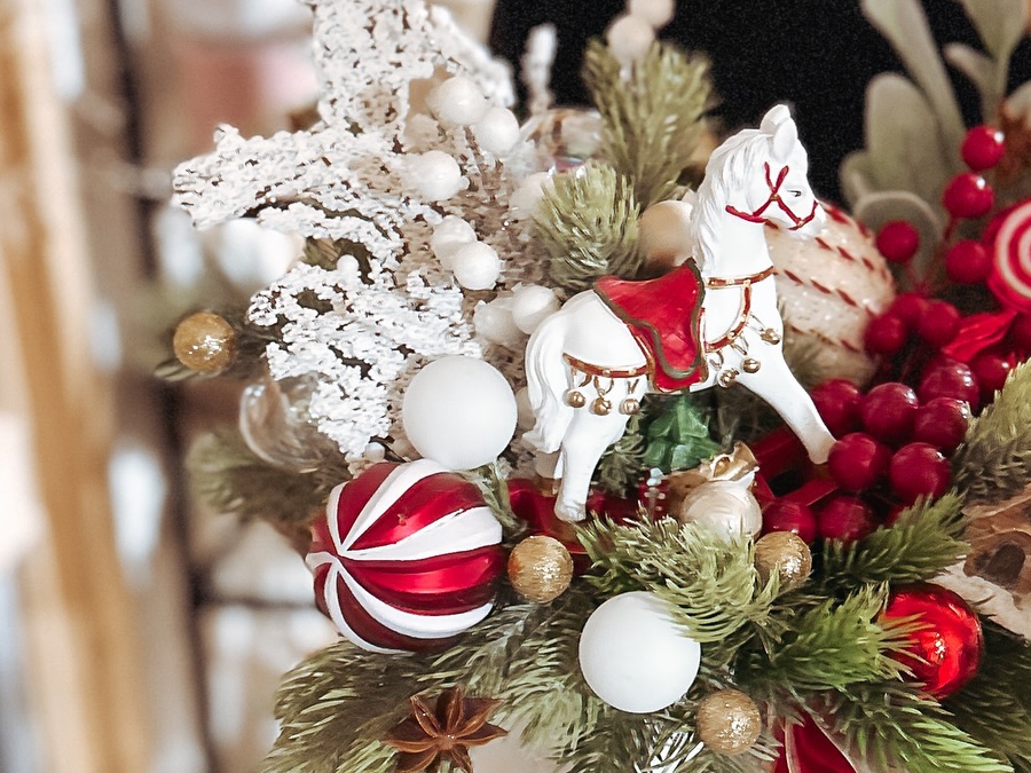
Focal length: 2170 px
Determine the distance from the green fir sprig near 650,113 to the red and white striped bauble near 404,555. I need it in mm. Just the number.
171
I'd like the distance from the camera to the green fir sprig near 650,113. I need it in mm. Just the number.
691
Say how far the white rocking horse ornament near 681,317 is from the christmas floral arrangement near 711,459. I need it in mm. Just the number.
55
From where this photo was taken, how far away is the white rocking horse ornament near 681,317 (mm)? Just the number.
634
Find the distance between the christmas floral arrangement near 711,459 and the camera. I need it in mm. Just the number.
669
Length of the straight line joining the spot at 304,722 and the spot at 713,318 (mm)? Just the number.
173
What's the depth of the red and white striped bauble near 404,555 in this frame (mm)? Just the number.
626
